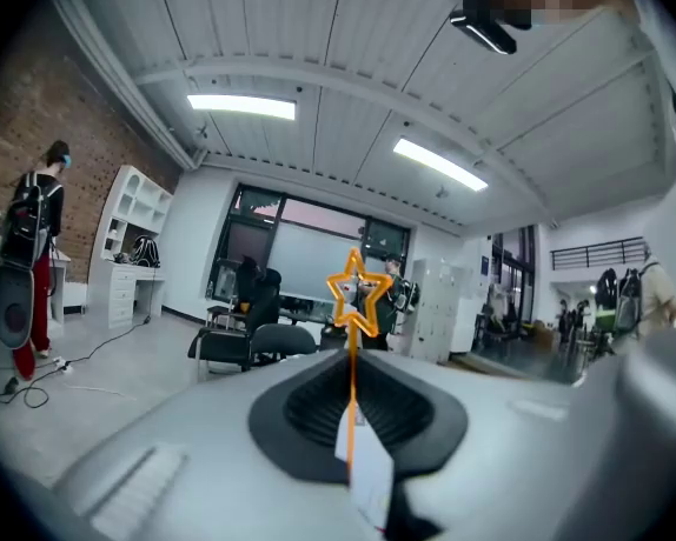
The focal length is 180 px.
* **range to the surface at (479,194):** 7 ft
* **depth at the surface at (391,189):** 9 ft
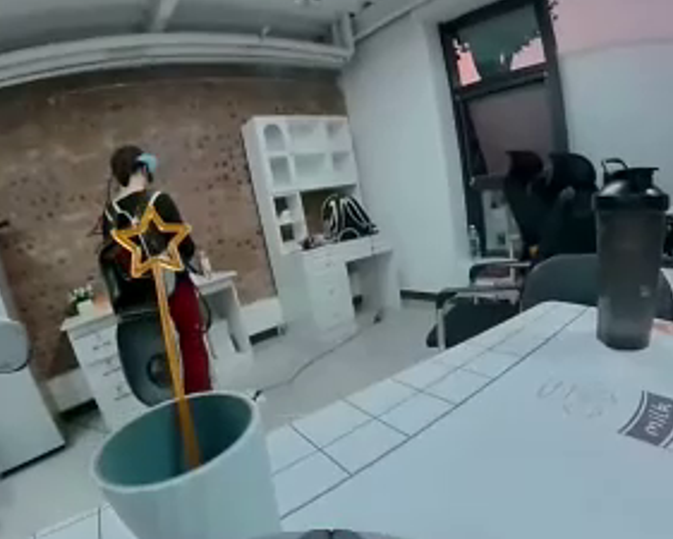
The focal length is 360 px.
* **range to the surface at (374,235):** 11 ft
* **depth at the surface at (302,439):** 1 ft
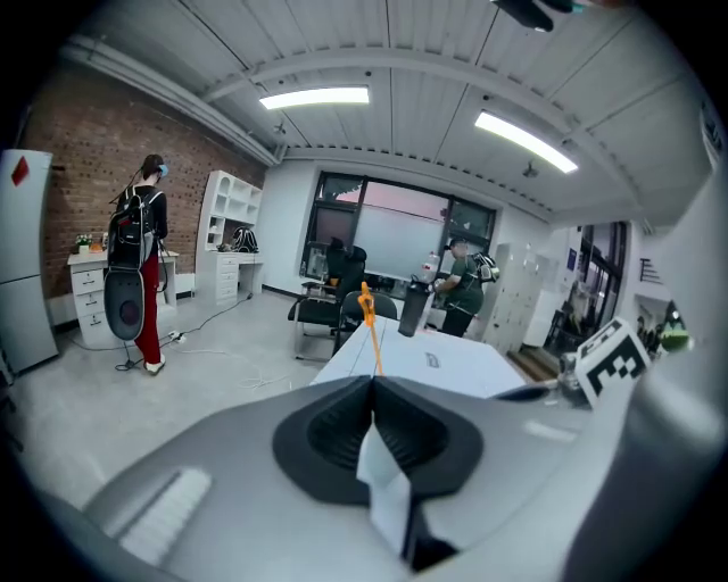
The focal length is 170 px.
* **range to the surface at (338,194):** 10 ft
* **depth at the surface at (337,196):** 10 ft
